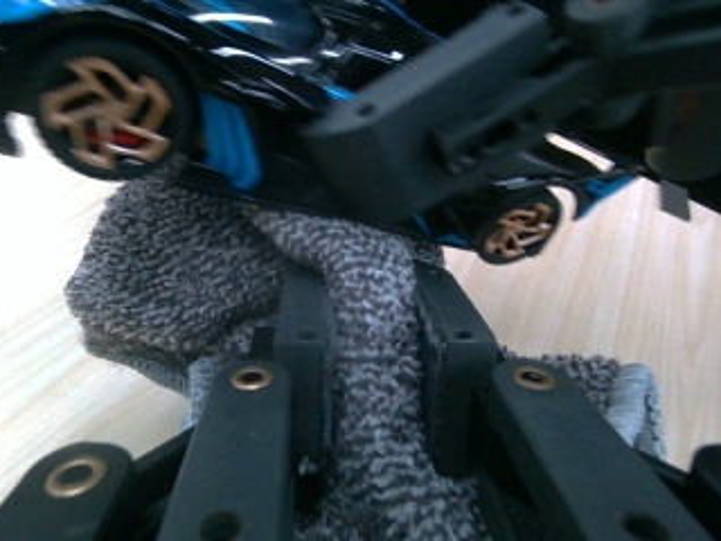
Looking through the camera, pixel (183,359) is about 10.3cm away.
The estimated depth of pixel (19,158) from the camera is 23.0cm.
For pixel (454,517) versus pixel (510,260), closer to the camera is pixel (454,517).
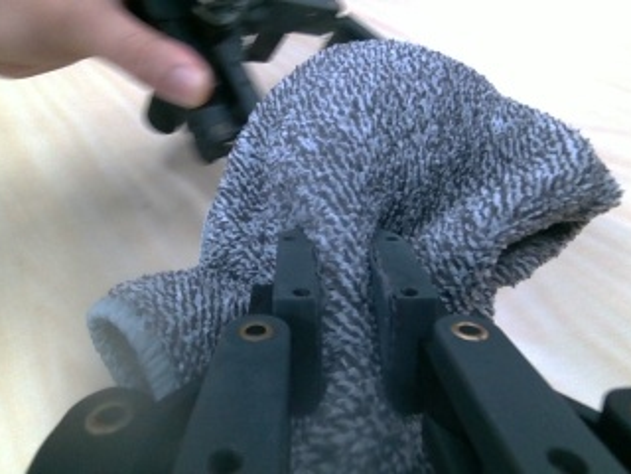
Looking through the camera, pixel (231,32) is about 18.7cm away.
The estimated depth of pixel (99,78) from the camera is 35.0cm.
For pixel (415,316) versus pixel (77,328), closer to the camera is pixel (415,316).
